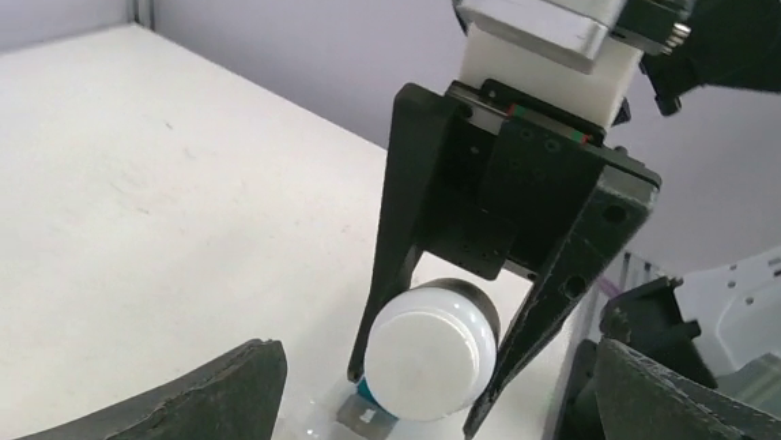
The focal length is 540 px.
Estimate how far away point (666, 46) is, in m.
0.150
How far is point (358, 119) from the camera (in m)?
0.737
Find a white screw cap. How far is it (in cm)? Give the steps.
Location: (430, 350)
Opposite edges: (430, 286), (430, 420)
Apparent span = 420 - 286 = 134 px
Actual span: about 4.8 cm
Depth = focal length * actual span / apparent span = 540 * 4.8 / 134 = 19.3 cm
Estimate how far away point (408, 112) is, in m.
0.191
